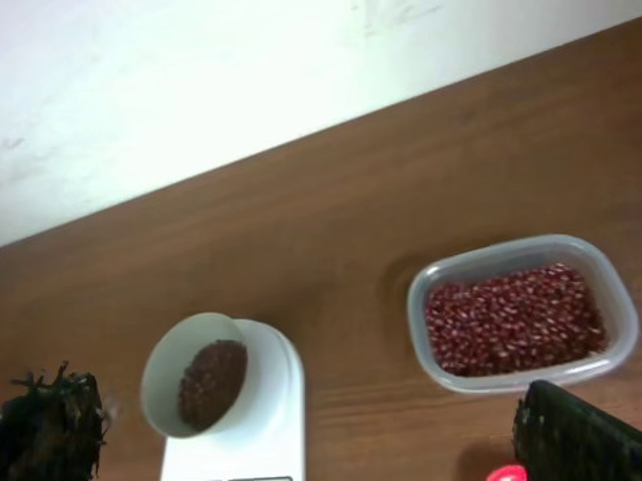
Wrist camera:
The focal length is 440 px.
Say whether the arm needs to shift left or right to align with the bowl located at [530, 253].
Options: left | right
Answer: right
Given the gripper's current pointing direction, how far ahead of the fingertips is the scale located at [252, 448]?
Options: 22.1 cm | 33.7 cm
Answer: 22.1 cm
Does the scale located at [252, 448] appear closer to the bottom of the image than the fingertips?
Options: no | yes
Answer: yes
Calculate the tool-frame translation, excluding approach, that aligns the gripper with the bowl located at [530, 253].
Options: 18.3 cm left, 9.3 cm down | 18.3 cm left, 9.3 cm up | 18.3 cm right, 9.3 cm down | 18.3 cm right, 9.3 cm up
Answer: 18.3 cm right, 9.3 cm down
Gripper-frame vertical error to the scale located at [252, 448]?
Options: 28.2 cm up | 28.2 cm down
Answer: 28.2 cm down
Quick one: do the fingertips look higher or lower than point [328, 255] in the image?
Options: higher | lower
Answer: lower
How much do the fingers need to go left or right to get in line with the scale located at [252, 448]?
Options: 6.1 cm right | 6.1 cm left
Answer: 6.1 cm left
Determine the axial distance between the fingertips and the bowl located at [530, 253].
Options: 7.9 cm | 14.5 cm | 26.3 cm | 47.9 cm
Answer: 26.3 cm
